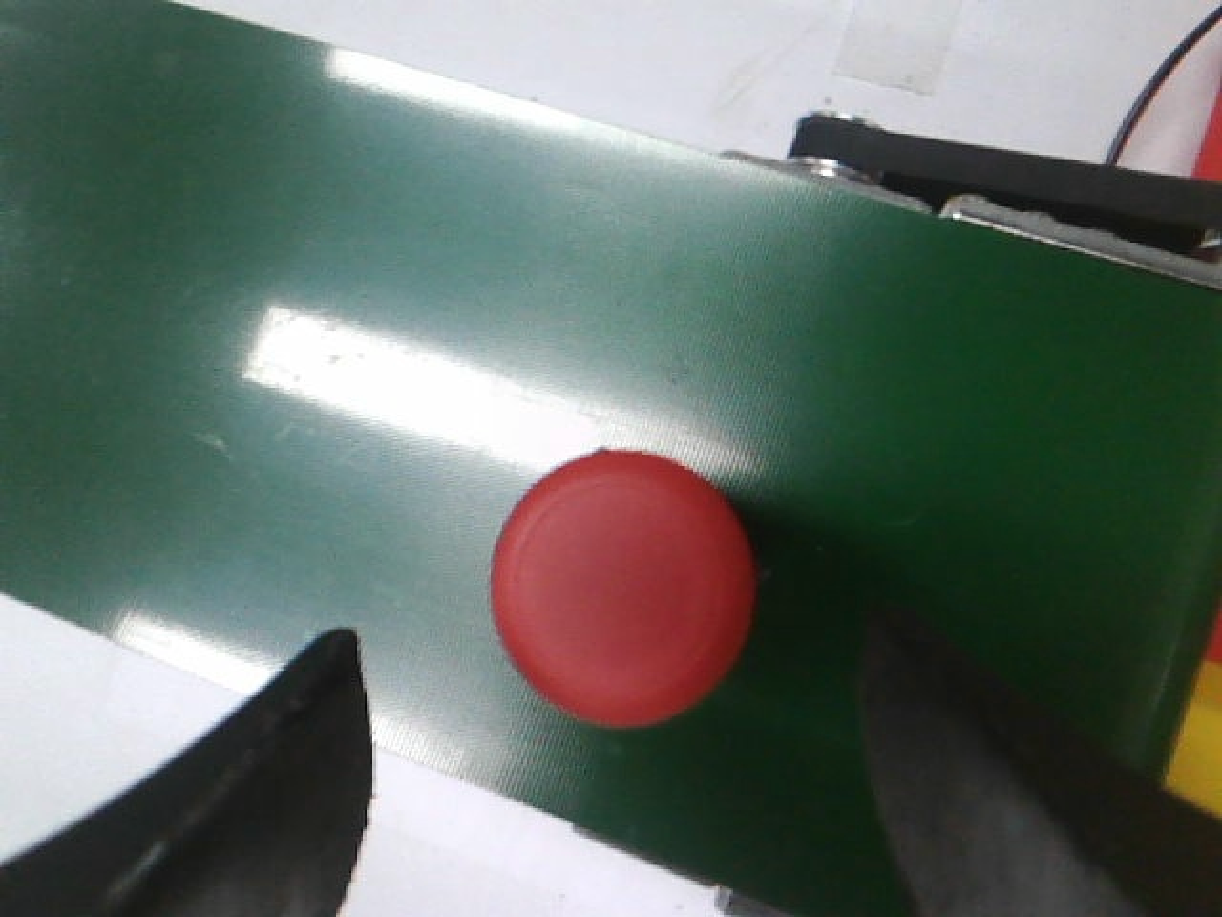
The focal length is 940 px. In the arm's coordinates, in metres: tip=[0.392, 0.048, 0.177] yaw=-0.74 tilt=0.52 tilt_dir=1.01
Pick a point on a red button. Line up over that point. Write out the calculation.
Red button: pixel (621, 564)
Spot straight below the gripper: (646, 672)
Gap right in the picture ~ -0.004 m
Gap up in the picture ~ 0.016 m
Picture right, in the arm's axes = (cos(yaw), sin(yaw)) = (cos(-0.74), sin(-0.74)) = (0.738, -0.674)
Picture up, in the arm's axes = (-sin(yaw), cos(yaw)) = (0.674, 0.738)
Move = gap right * picture right + gap up * picture up = -0.004 * (0.738, -0.674) + 0.016 * (0.674, 0.738) = (0.008, 0.015) m
Goal = tip + move = (0.392, 0.048) + (0.008, 0.015) = (0.400, 0.063) m
Length of the move = sqrt(0.008**2 + 0.015**2) = 0.017 m
Lined up already (within 0.02 m)? 0.017 < 0.02, so yes
